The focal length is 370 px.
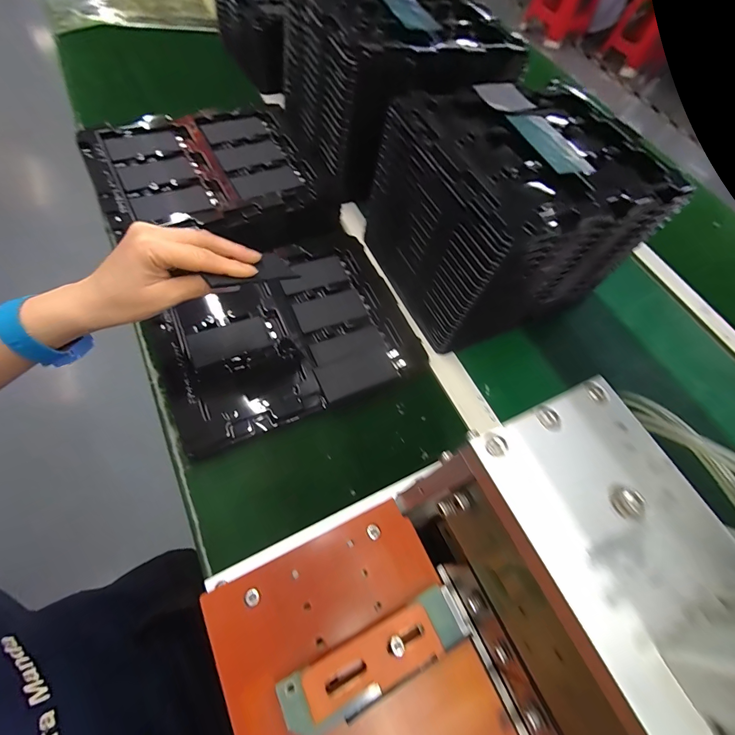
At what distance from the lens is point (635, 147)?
417 mm

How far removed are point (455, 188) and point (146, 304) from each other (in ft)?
0.95

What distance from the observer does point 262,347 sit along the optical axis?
1.329 ft

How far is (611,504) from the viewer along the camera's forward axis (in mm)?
146

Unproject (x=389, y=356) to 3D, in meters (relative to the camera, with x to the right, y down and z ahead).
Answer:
(0.025, -0.012, 0.414)

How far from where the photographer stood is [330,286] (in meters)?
0.46

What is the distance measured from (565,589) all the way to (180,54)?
40.48 inches

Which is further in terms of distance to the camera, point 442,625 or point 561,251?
point 561,251

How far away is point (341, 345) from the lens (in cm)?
42.0

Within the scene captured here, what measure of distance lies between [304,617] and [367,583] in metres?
0.04

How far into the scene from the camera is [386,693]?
0.673 feet

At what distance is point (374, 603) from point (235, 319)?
0.32 m

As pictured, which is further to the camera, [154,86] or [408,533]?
[154,86]

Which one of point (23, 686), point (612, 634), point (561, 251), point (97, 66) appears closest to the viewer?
point (612, 634)

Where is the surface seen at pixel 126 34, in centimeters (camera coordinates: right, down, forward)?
(-46.6, -64.3, 70.6)

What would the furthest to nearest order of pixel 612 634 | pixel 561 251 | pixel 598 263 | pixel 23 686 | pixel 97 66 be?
pixel 97 66 > pixel 598 263 > pixel 561 251 > pixel 23 686 > pixel 612 634

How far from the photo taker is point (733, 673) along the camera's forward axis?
0.10 metres

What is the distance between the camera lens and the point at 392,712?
0.21 metres

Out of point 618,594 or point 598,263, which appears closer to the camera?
point 618,594

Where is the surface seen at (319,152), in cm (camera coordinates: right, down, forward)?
(-7.0, -31.5, 53.5)

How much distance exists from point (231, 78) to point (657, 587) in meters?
0.99

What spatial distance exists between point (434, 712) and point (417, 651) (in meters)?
0.03

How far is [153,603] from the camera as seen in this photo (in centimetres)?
35.6
